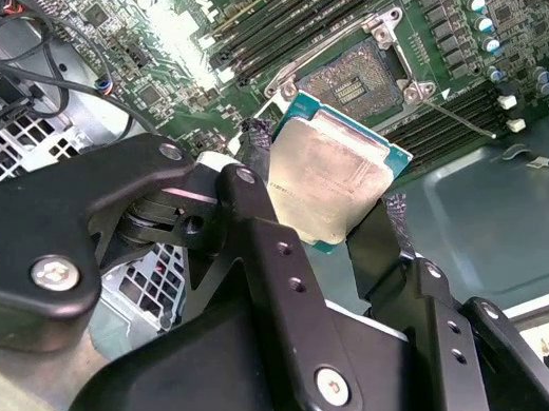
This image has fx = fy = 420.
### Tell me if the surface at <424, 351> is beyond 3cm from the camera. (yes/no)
Yes

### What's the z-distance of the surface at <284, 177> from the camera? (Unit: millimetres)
It's about 145mm away.

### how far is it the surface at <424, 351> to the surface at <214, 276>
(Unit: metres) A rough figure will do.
I get 0.05m.

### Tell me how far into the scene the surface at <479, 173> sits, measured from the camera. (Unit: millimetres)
298mm from the camera.

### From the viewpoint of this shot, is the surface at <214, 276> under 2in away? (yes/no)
No

